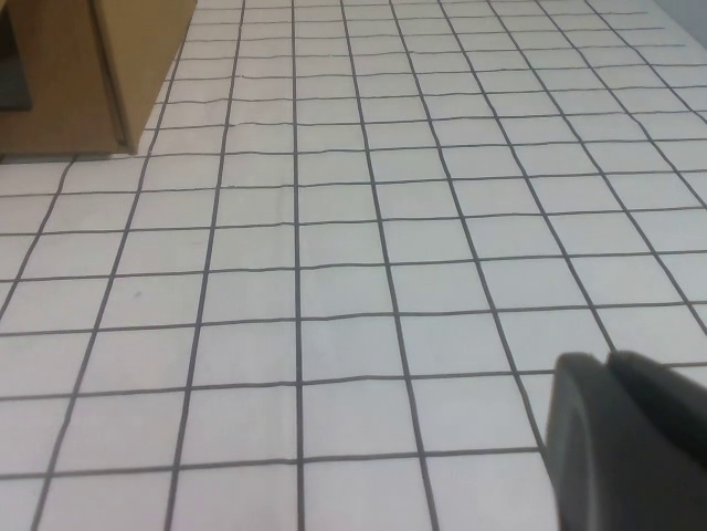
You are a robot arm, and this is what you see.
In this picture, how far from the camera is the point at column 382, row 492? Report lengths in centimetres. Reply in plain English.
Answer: The range from the camera to the point at column 382, row 492 is 24.9 cm.
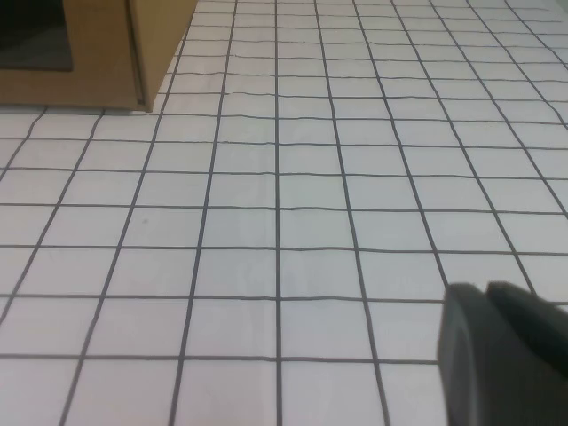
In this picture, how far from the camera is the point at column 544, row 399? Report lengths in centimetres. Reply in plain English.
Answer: The range from the camera to the point at column 544, row 399 is 7.3 cm.
